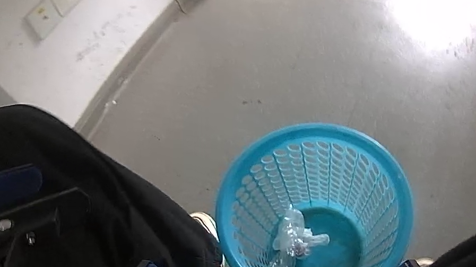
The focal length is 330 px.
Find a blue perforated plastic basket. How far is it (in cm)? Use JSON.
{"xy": [349, 188], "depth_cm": 60.8}
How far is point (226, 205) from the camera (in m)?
0.48
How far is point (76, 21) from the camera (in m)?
0.73
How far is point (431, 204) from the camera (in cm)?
68.7
